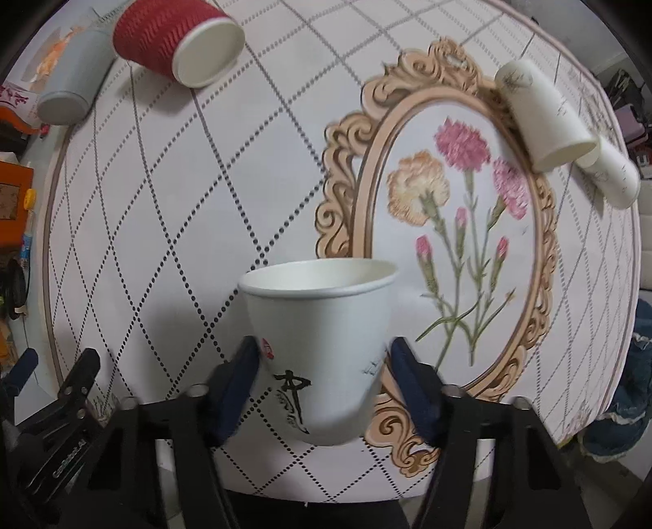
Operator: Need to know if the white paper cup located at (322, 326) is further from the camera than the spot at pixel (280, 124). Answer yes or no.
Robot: No
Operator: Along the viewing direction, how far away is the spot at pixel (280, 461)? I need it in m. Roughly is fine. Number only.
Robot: 0.16
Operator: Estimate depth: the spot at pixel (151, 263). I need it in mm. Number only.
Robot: 151
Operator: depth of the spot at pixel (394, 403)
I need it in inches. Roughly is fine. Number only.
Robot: 6
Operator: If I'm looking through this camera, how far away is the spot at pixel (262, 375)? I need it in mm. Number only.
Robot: 158
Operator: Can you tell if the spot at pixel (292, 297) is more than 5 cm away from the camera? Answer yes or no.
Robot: Yes
